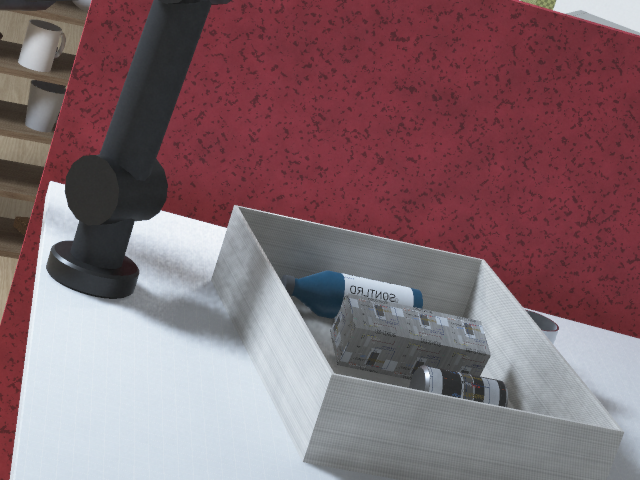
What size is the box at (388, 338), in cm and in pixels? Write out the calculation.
Physical size ≈ 22.3 cm
Opposite edges: (332, 327), (488, 359)
Size in the image = √((488 - 332)² + (359 - 327)²) = 159 px
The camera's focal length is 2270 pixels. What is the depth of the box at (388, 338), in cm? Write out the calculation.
Distance from the camera = focal length × physical size / size in the image = 2270 × 22.3 / 159 = 318.4 cm
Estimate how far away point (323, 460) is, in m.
2.783
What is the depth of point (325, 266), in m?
3.350
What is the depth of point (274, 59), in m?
3.588
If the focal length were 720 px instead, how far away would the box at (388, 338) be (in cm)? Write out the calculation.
Distance from the camera = focal length × physical size / size in the image = 720 × 22.3 / 159 = 101.0 cm
